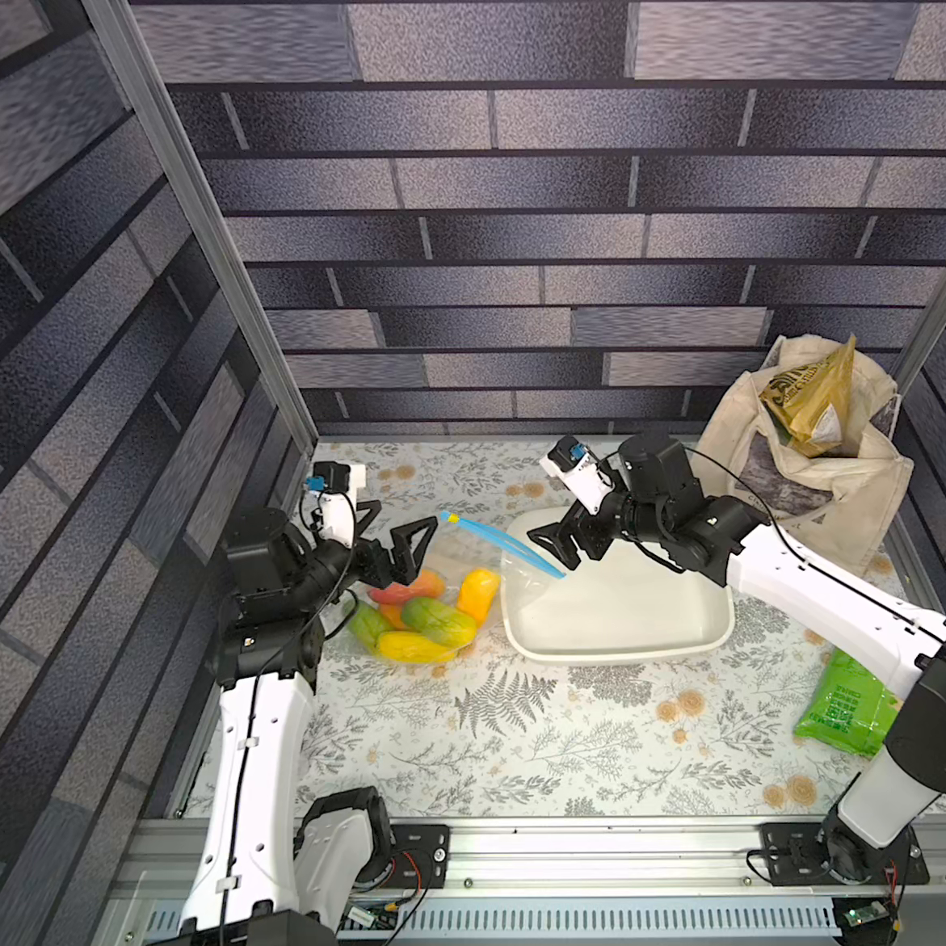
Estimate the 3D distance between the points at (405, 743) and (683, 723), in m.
0.409
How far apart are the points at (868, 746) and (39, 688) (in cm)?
100.4
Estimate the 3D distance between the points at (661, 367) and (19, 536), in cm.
97.2
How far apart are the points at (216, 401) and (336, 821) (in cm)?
67.7
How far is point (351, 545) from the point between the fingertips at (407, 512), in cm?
10.4
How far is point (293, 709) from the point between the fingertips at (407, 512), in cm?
29.2
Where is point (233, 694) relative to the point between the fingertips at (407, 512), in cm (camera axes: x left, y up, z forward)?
8.2, -14.4, -24.6
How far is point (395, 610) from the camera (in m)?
0.901
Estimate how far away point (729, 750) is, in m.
0.846
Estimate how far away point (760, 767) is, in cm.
82.8
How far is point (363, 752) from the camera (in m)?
0.840
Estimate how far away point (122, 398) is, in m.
0.740
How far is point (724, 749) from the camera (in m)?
0.846
